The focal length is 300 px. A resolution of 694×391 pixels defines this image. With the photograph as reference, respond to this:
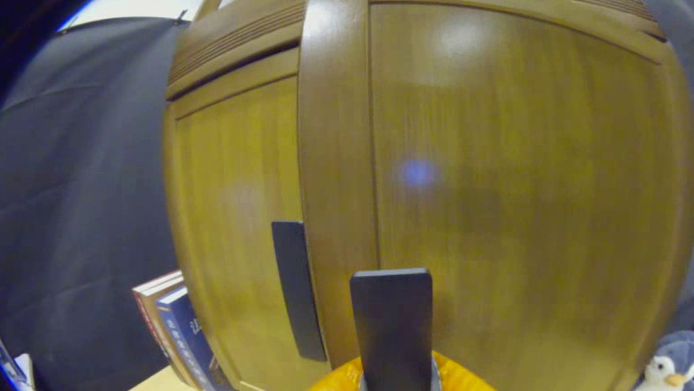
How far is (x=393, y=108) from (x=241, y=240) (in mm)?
241

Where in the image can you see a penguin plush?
(654, 388)

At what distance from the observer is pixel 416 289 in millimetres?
92

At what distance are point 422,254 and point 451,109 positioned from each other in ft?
0.268

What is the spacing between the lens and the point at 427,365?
0.090 metres

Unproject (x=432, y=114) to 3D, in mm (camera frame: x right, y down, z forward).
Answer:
(37, -44, 126)

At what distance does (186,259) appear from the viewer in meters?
0.356

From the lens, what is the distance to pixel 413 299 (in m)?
0.092

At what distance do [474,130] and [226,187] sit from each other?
26.4 centimetres

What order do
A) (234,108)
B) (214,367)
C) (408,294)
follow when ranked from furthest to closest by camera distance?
(214,367)
(234,108)
(408,294)

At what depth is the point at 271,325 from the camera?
0.308 metres

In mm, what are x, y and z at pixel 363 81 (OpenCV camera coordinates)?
(6, -66, 135)

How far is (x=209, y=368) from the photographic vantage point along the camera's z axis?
42.3 centimetres

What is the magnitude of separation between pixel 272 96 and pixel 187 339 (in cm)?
46.4

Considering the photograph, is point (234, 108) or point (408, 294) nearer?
point (408, 294)

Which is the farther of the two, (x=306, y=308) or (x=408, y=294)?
(x=306, y=308)

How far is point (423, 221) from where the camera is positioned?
0.444 ft

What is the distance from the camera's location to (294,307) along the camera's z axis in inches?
9.32
